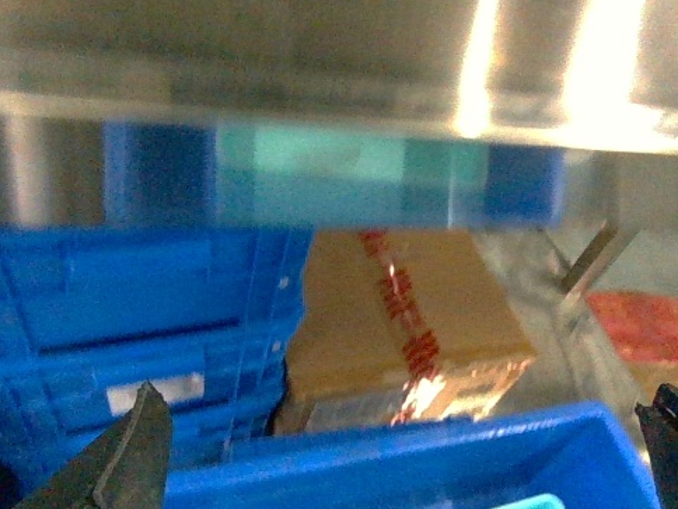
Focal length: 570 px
Operator: How far are the spot at [198, 460] and the spot at [591, 369] from each other? [mm] Number only.
Robot: 747
Operator: The spot at [81, 462] — depth? [mm] Number only.
Robot: 77
Operator: Okay, how far behind the spot at [219, 425] does the spot at [591, 369] sit? [mm] Number only.
Robot: 394
Operator: Which one is more in the foreground, the spot at [101, 442] or the spot at [377, 375]?
Robot: spot at [101, 442]
Operator: Tell me the distance from the camera to the spot at [187, 442]. [mm] Number only.
Robot: 643
Operator: What's the distance from my viewpoint to the spot at [198, 460]? [mm] Number only.
Robot: 675
